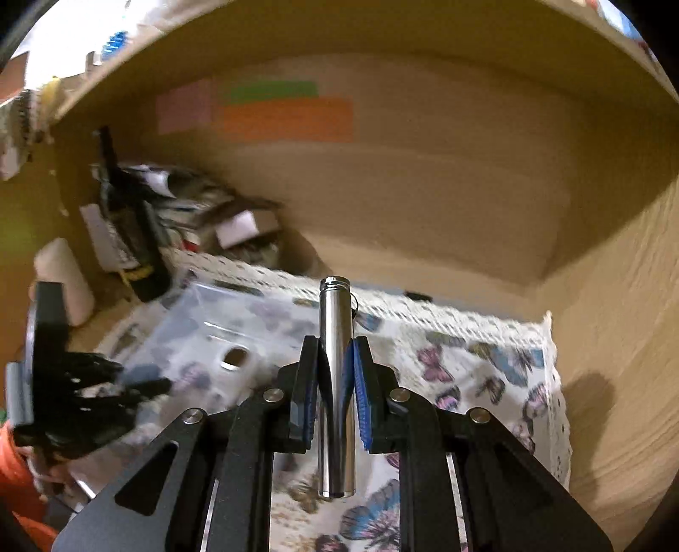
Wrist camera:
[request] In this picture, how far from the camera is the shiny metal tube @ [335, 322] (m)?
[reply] 0.117
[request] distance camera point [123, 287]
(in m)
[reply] 0.385
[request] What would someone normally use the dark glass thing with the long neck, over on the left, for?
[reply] It is a bottle, normally used for holding and pouring a drink such as wine.
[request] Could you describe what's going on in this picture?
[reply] A black two-fingered gripper is holding an upright silver cylinder above a cloth printed with butterflies and edged with lace. Around it is a wooden, shelf-like space with a dark bottle and some clutter at the back left. Another dark device and a bit of orange clothing show at the left edge.
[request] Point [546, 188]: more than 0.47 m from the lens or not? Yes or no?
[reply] No
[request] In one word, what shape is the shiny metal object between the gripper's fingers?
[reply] Cylindrical
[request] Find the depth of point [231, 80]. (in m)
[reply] 0.284
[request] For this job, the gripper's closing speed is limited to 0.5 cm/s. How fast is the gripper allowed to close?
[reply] The gripper may close at up to 0.5 cm/s.
